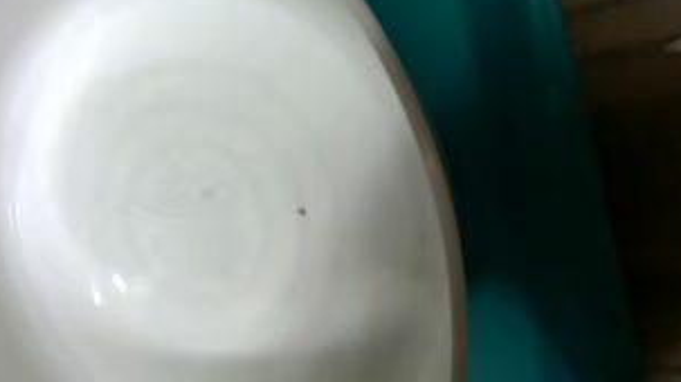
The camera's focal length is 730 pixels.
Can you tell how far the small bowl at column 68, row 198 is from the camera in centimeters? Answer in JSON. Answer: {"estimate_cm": 14.0}
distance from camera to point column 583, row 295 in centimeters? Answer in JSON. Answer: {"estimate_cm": 11.6}
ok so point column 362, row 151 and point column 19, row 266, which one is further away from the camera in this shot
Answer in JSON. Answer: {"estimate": "point column 19, row 266"}
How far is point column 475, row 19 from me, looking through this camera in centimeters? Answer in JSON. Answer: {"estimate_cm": 11.5}
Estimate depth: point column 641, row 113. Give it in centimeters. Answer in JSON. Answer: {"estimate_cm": 10.9}
